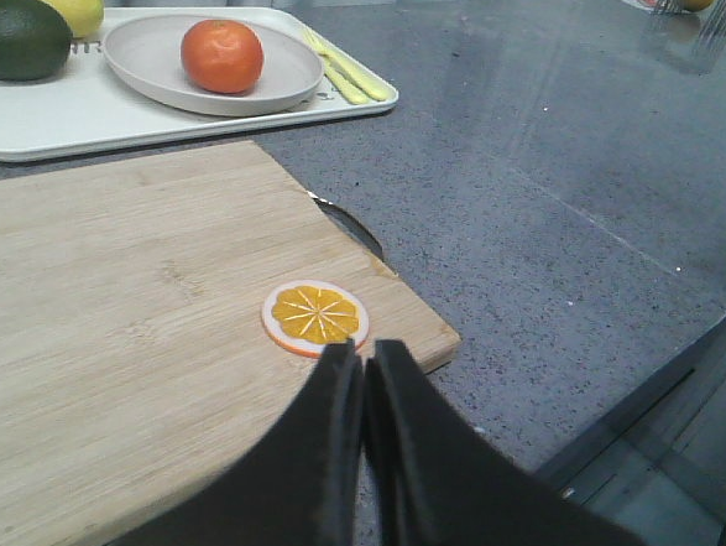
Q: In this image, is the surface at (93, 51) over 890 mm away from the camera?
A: No.
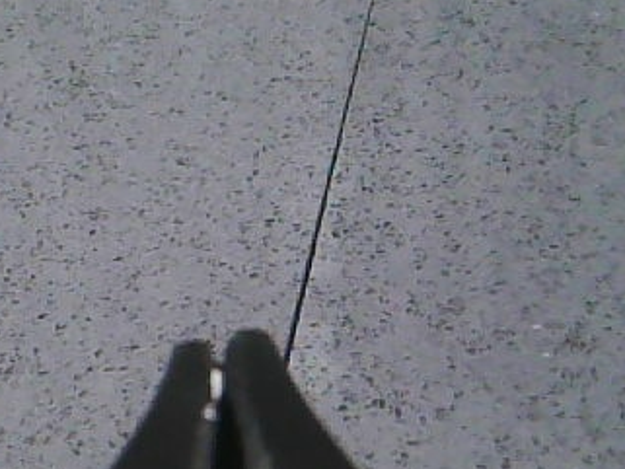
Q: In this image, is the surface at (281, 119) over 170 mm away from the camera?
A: Yes.
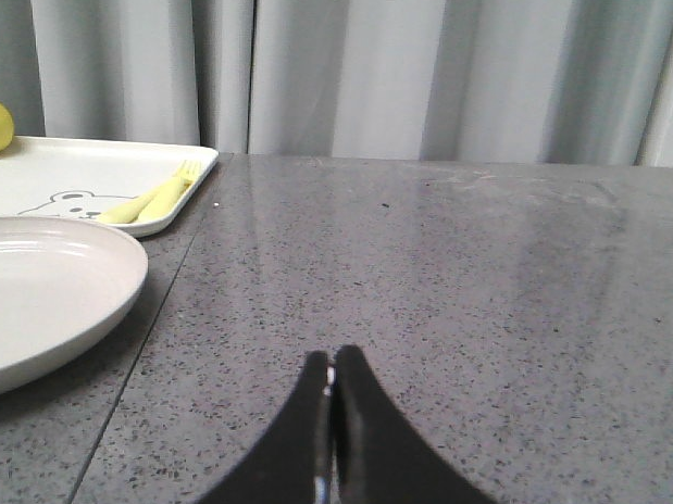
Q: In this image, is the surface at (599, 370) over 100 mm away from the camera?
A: Yes.
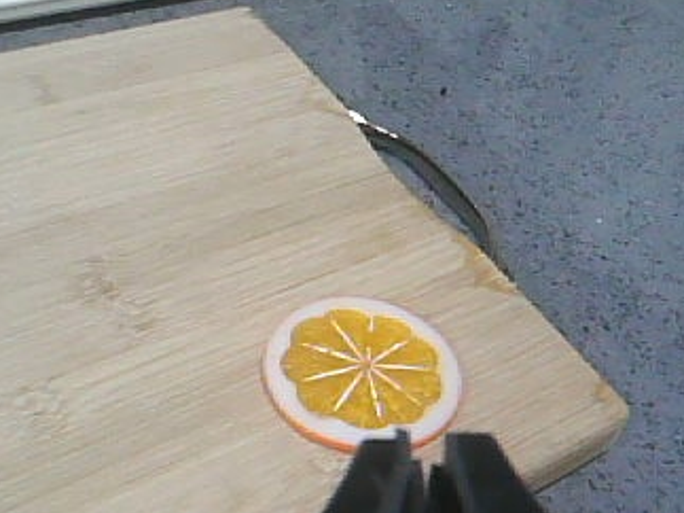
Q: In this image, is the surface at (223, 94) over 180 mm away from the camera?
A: Yes.
